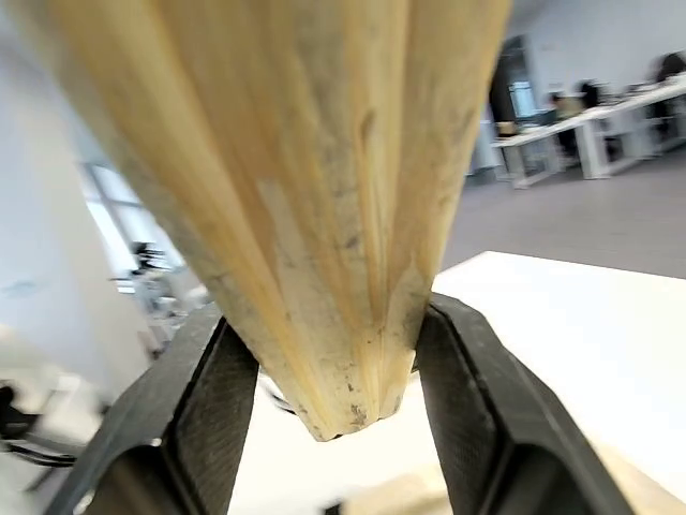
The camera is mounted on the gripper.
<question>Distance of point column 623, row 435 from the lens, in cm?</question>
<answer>28.2</answer>
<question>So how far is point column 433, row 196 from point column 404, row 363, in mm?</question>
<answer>53</answer>
